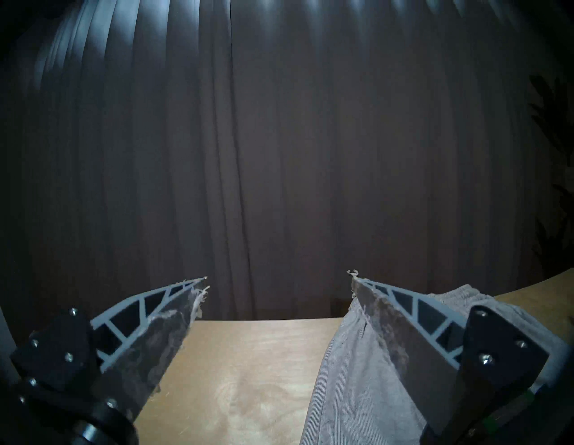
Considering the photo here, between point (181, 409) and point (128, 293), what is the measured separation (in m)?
1.138

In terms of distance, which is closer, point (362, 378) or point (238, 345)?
point (362, 378)

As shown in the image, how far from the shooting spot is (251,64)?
933 mm

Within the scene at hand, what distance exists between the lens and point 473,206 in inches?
36.59

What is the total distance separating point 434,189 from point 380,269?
17.70 inches

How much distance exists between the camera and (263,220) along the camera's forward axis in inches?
40.23

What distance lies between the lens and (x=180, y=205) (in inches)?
39.96

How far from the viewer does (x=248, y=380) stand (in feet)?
0.944

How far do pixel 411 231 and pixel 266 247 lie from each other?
0.689 metres

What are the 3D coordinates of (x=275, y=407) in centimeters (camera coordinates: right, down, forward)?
(-1.2, 23.1, 24.0)

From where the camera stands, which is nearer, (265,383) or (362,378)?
(362,378)

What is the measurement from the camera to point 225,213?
1004 millimetres

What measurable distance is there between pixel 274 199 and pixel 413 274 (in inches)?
30.11

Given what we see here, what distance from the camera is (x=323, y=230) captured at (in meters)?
1.019

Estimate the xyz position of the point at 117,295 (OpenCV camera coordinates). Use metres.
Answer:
(-0.945, 0.416, 1.105)

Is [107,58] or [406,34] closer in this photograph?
[406,34]

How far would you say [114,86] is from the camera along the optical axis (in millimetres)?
948

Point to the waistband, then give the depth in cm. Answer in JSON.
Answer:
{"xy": [357, 357], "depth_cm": 28.9}
